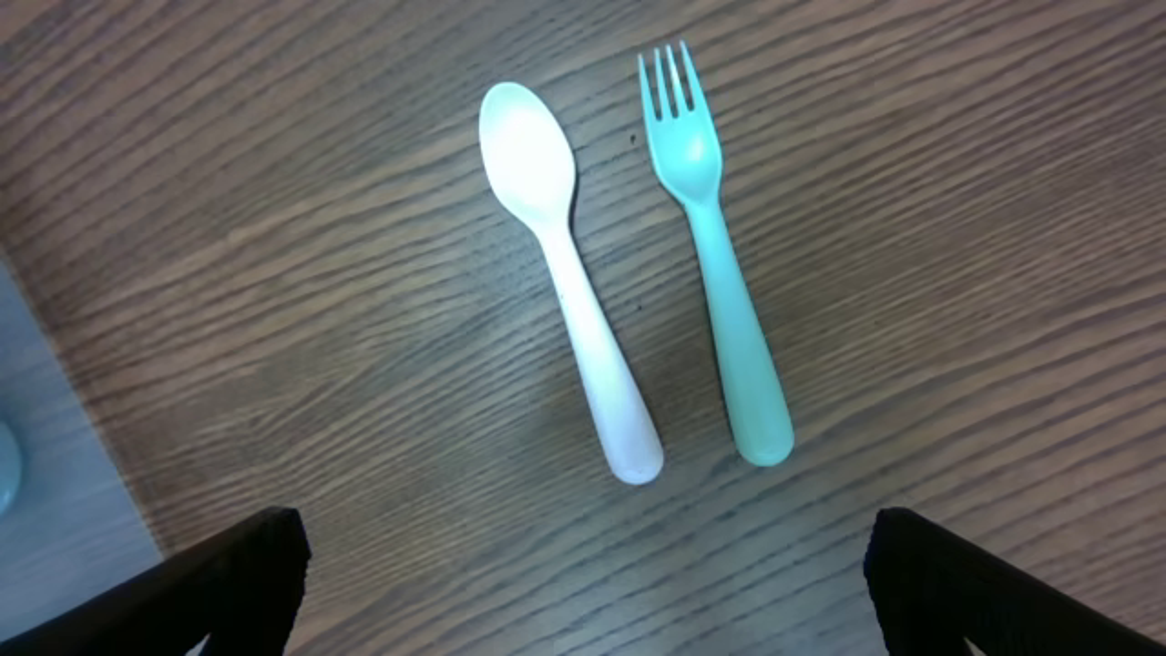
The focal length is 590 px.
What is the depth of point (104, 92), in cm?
23.9
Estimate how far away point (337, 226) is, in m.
0.24
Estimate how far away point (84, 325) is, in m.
0.25
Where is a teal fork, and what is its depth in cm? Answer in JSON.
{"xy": [682, 133], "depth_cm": 21.7}
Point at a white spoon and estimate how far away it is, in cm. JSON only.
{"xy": [529, 155], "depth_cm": 21.9}
